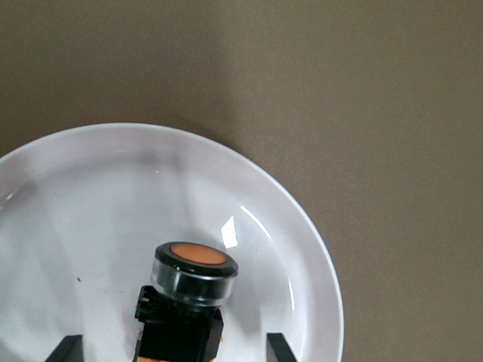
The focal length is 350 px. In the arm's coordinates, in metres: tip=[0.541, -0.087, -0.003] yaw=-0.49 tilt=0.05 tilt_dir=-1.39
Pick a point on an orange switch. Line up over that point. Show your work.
Orange switch: at (181, 328)
Going straight down, the gripper lands at: (174, 343)
Offset right in the image ≈ 0.004 m
Offset up in the image ≈ 0.020 m
Image right, in the arm's axes = (cos(yaw), sin(yaw)) = (cos(-0.49), sin(-0.49)) = (0.882, -0.471)
Image up, in the arm's axes = (-sin(yaw), cos(yaw)) = (0.471, 0.882)
Move = offset right × image right + offset up × image up = 0.004 × (0.882, -0.471) + 0.020 × (0.471, 0.882) = (0.013, 0.016) m
Target = tip + move = (0.541, -0.087) + (0.013, 0.016) = (0.554, -0.071) m
Length of the move = √(0.013² + 0.016²) = 0.021 m
Already lined up (within 0.02 m)? 0.021 ≥ 0.02, so no
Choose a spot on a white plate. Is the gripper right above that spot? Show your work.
White plate: at (42, 234)
Going straight down, the gripper lands at: (174, 343)
Offset right in the image ≈ -0.058 m
Offset up in the image ≈ 0.053 m
Image right, in the arm's axes = (cos(yaw), sin(yaw)) = (cos(-0.49), sin(-0.49)) = (0.882, -0.471)
Image up, in the arm's axes = (-sin(yaw), cos(yaw)) = (0.471, 0.882)
Move = offset right × image right + offset up × image up = -0.058 × (0.882, -0.471) + 0.053 × (0.471, 0.882) = (-0.026, 0.074) m
Target = tip + move = (0.541, -0.087) + (-0.026, 0.074) = (0.515, -0.013) m
Length of the move = √((-0.026)² + 0.074²) = 0.078 m
Lined up (within 0.02 m)? 0.078 ≥ 0.02, so no
